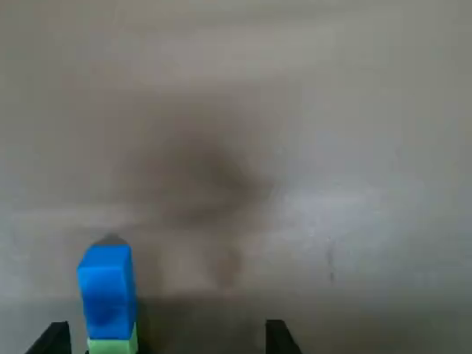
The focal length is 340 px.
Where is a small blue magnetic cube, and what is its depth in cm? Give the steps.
Location: (105, 276)
Opposite edges: (102, 244), (112, 338)
Apparent span = sqrt((112 - 102)^2 + (338 - 244)^2) = 95 px
Real span ≈ 4.0 cm
Depth = focal length * real span / apparent span = 340 * 4.0 / 95 = 14.3 cm
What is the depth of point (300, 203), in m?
0.150
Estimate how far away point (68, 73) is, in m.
0.132
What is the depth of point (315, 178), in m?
0.146
